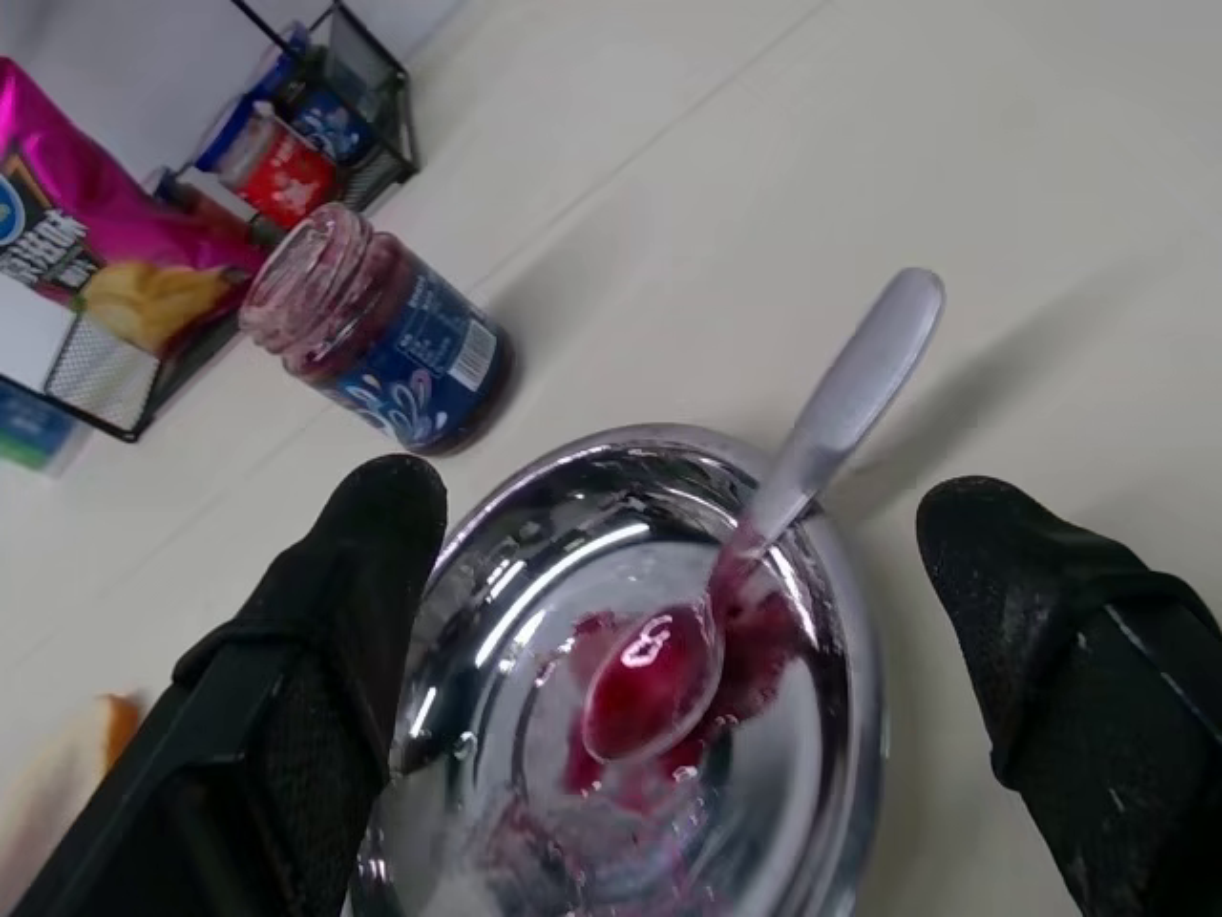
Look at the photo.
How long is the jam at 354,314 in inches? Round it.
4 inches.
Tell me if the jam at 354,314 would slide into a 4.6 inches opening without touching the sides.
Yes.
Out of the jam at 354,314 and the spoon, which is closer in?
The spoon.
